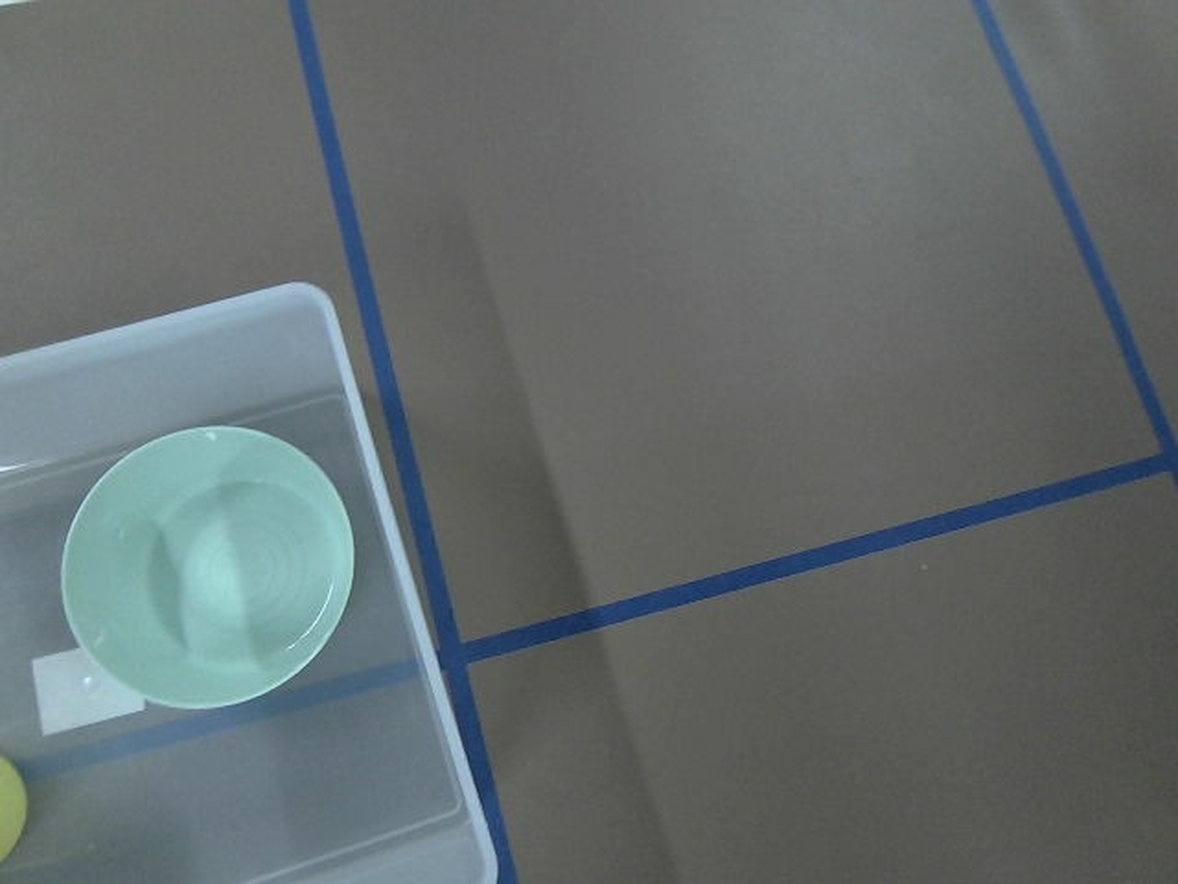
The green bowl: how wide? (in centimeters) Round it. Around 12 cm, I'd say.
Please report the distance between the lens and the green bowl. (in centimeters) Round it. Close to 40 cm.
